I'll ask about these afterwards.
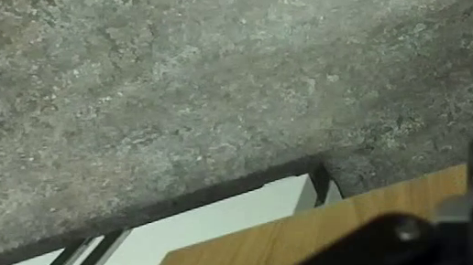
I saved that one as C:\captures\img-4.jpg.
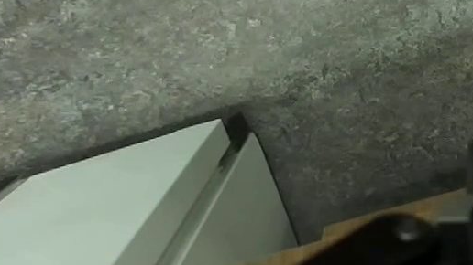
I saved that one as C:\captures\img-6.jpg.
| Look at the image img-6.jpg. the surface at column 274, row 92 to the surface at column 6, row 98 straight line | 42 cm |
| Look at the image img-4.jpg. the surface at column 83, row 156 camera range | 122 cm |
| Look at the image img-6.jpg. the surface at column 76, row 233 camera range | 69 cm |
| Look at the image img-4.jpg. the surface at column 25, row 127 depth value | 124 cm |
